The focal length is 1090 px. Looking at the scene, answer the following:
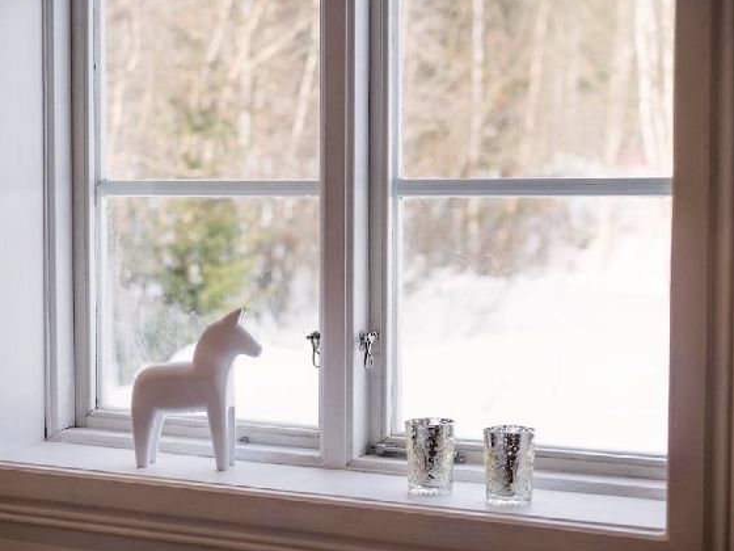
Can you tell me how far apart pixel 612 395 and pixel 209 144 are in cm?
81

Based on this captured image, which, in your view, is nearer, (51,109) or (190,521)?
(190,521)

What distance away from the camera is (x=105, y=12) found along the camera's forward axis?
1985mm

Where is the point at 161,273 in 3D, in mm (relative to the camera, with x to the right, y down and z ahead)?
(-366, -3, 1949)

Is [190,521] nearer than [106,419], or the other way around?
[190,521]

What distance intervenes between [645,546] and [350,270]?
0.61 meters

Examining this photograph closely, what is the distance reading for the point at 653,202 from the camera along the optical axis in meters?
1.62

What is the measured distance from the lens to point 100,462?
181 centimetres

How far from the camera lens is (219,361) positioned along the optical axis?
1714 mm

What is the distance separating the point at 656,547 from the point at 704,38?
640 millimetres

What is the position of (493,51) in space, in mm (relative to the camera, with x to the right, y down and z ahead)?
(197, -348, 1706)

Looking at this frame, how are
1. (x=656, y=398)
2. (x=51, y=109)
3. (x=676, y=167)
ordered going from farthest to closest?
1. (x=51, y=109)
2. (x=656, y=398)
3. (x=676, y=167)

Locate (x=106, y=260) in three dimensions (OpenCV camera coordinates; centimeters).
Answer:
(-48, -3, 201)

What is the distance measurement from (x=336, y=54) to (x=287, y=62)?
165 millimetres

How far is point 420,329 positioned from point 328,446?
24 centimetres

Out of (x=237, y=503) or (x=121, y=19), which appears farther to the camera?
(x=121, y=19)

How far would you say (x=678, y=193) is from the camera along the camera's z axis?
1.37m

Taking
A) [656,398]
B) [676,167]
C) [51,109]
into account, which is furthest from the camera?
[51,109]

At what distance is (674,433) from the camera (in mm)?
1384

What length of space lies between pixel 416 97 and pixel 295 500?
662 millimetres

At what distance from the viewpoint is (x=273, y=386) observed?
1885mm

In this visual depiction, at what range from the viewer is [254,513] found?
1.62m

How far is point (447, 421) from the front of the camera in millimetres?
1635
